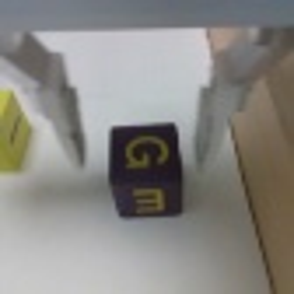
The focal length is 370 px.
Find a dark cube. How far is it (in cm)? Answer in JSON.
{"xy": [148, 169], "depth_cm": 17.8}
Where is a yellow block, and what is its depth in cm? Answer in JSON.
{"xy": [12, 131], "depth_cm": 21.6}
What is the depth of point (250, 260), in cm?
18.9
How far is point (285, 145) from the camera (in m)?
0.150
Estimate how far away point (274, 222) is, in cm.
17.1
